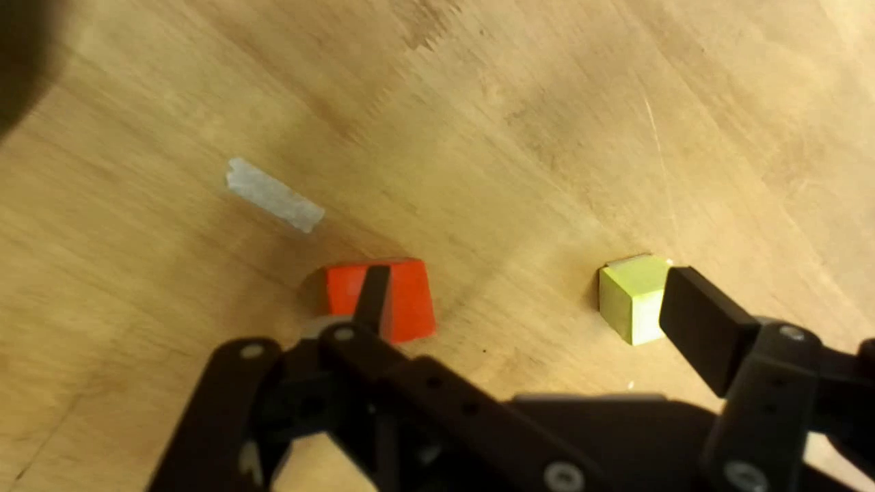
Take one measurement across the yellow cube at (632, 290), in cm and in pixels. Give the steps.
Real size ≈ 4.6 cm
Opposite edges: (625, 341), (637, 255)
Size in pixels = √((637 − 625)² + (341 − 255)²) = 87 px
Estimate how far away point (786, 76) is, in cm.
25.9
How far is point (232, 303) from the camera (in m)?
0.22
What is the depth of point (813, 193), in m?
0.29
